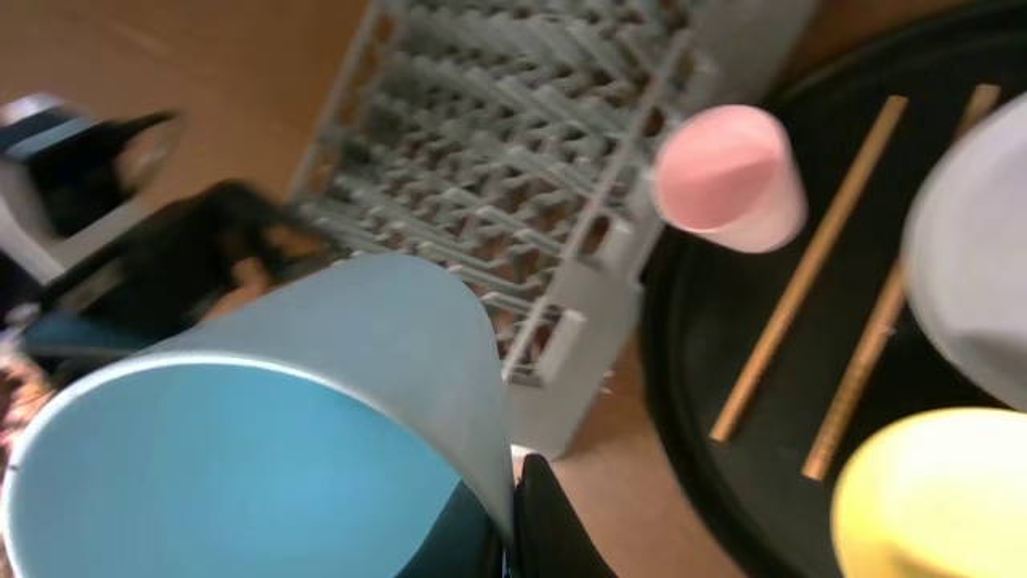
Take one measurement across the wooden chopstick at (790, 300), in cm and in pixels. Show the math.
Real size ≈ 24.2 cm
Opposite edges: (717, 438), (899, 97)
Size in the image = √((899 - 717)² + (438 - 97)²) = 387 px
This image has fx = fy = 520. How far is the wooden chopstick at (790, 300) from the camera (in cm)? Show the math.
Depth = focal length × real size / size in the image = 520 × 24.2 / 387 = 32.5 cm
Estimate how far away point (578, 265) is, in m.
0.35
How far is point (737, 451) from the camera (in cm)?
33.6
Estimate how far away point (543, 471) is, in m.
0.08
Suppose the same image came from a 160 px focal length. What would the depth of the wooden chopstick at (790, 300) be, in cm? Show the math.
Depth = focal length × real size / size in the image = 160 × 24.2 / 387 = 10.0 cm
